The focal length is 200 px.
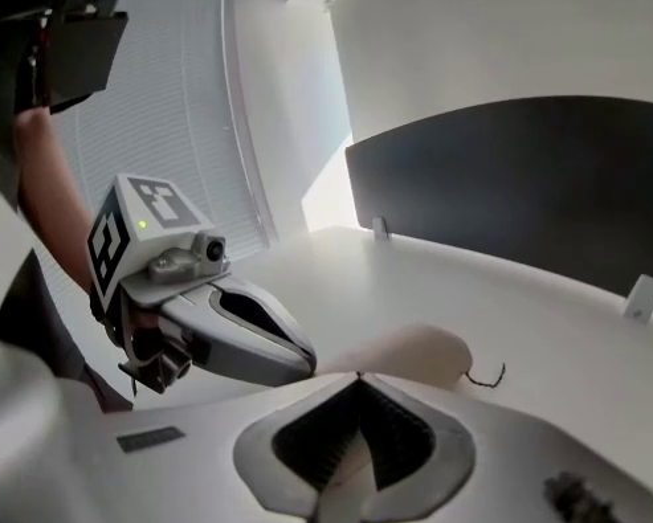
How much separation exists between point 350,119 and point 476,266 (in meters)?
0.729

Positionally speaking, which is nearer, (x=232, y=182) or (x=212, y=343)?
(x=212, y=343)

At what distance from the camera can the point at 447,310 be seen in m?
0.220

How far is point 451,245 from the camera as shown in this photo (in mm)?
333

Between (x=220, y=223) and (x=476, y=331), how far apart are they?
31.03 inches

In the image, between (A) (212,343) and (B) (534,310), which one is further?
(B) (534,310)

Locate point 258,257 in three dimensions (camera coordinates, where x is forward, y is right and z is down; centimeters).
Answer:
(67.8, -23.0, -1.4)

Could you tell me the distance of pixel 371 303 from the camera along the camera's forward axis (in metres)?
0.281

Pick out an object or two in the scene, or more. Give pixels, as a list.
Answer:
- thin dark cord [492, 385]
- case [421, 351]

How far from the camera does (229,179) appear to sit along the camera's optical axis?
0.672 metres

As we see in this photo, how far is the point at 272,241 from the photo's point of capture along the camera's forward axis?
0.764 meters

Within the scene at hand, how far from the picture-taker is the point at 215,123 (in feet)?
1.971

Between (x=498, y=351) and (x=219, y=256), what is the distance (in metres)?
0.277

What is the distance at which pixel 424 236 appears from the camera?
386 millimetres

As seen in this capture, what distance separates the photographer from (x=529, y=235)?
19.4cm

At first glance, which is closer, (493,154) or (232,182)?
(493,154)

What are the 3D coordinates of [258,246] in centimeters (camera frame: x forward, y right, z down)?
(76.6, -26.1, -5.7)

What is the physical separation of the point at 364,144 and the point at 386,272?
0.317 m
